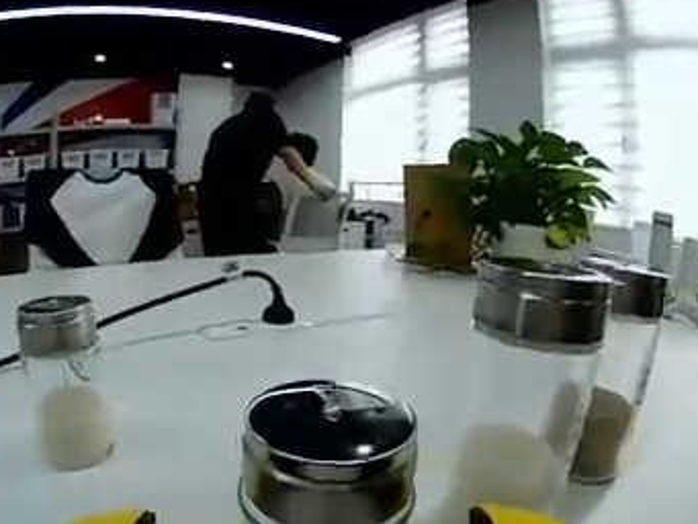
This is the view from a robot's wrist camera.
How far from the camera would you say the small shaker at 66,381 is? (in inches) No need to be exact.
About 7 inches.
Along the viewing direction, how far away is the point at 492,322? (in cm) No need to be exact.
Depth: 14 centimeters.
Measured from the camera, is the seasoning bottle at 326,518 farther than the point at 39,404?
No.
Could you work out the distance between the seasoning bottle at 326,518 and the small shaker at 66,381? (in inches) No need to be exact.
Close to 6 inches.
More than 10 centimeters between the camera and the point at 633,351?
Yes.
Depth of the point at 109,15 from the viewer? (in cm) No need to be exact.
Looks like 341 centimeters.
